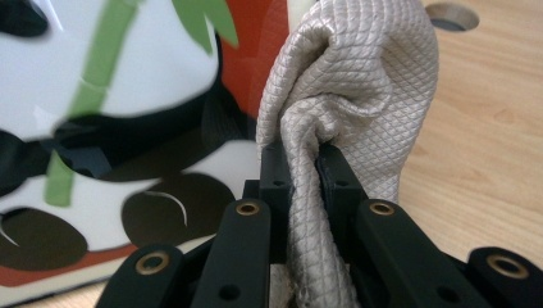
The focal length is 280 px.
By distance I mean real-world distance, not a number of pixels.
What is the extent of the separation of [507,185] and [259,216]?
17.4cm

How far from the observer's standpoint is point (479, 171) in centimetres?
17.1

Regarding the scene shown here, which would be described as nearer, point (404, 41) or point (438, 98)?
point (404, 41)

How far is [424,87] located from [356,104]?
2.4 cm

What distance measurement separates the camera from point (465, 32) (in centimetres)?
24.6

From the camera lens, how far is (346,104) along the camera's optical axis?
3.65 inches

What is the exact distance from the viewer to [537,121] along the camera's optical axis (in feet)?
0.62

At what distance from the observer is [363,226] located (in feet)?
0.22

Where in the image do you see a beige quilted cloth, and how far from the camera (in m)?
[348, 96], 0.092 m

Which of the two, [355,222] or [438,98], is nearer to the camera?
[355,222]

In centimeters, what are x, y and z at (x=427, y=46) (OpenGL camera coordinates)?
(4.8, 3.3, -8.6)

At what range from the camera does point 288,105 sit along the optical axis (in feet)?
0.31

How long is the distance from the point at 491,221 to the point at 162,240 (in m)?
0.18

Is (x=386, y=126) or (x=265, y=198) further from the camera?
(x=386, y=126)

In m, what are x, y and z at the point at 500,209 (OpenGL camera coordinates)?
(0.130, -0.032, -0.157)

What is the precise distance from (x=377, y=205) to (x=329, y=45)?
4.6cm

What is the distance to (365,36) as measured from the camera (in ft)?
0.26

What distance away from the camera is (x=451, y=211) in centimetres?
15.8
